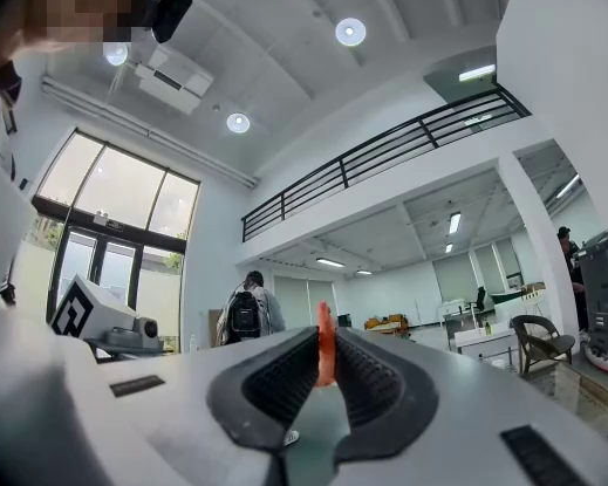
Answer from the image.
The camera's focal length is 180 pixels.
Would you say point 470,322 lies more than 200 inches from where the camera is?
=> no
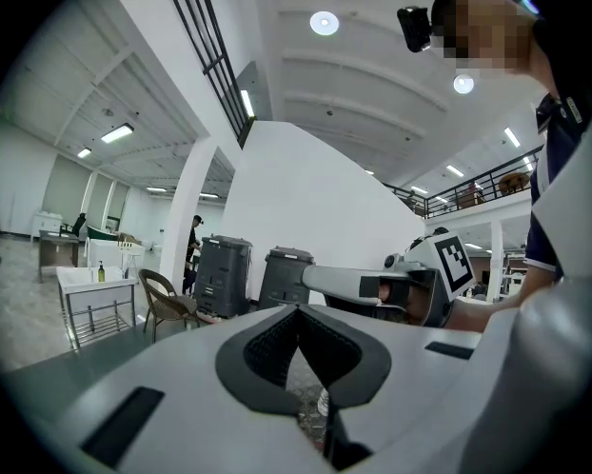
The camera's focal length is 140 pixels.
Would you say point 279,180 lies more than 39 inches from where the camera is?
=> yes
